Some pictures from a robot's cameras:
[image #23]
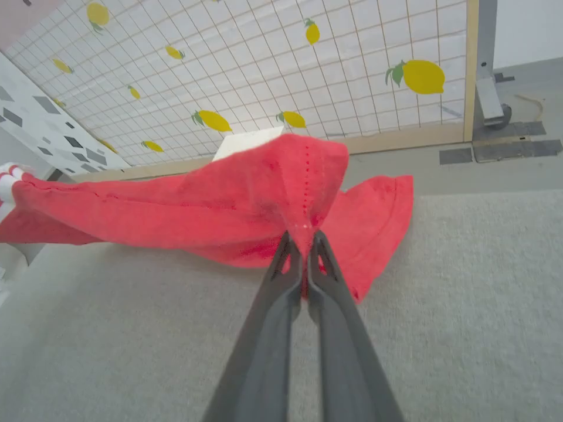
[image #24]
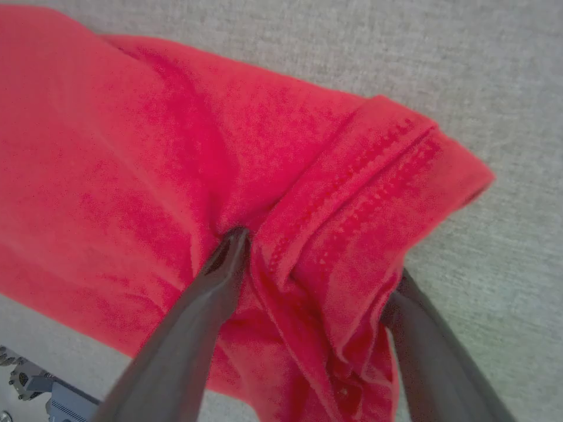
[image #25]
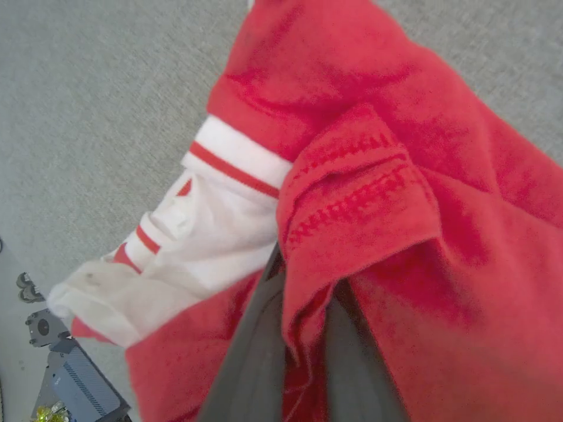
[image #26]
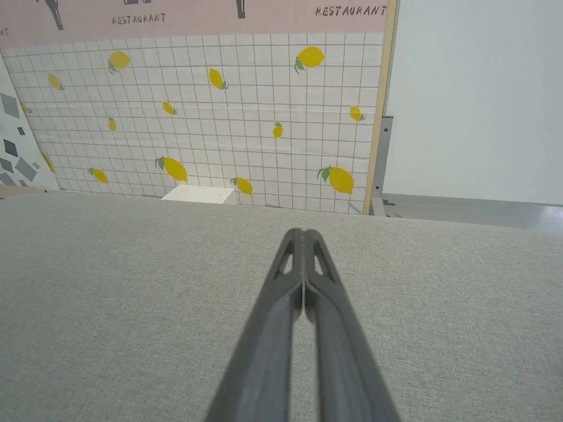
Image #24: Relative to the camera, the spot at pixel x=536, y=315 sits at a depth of 8 centimetres.
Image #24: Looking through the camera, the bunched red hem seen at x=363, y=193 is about 8 centimetres away.
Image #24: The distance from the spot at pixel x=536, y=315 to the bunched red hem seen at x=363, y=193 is 6 centimetres.
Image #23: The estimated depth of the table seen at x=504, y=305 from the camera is 18 centimetres.
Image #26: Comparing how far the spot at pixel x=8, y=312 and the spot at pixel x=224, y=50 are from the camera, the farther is the spot at pixel x=224, y=50.
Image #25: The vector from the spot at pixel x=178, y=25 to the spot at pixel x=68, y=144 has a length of 8 centimetres.
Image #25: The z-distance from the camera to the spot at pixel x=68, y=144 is 14 centimetres.
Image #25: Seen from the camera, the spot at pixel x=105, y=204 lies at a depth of 13 centimetres.
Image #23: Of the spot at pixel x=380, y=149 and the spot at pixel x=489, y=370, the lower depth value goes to the spot at pixel x=489, y=370.
